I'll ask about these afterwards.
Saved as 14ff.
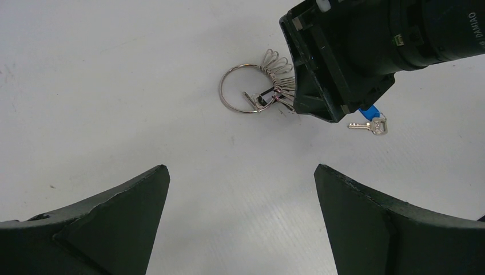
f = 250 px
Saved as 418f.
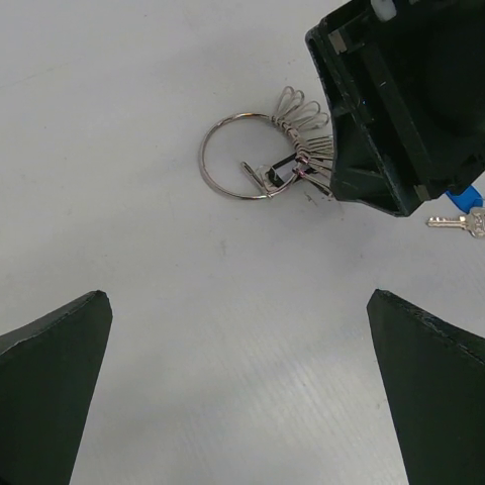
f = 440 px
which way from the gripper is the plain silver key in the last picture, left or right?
right
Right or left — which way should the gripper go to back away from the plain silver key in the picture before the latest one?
left
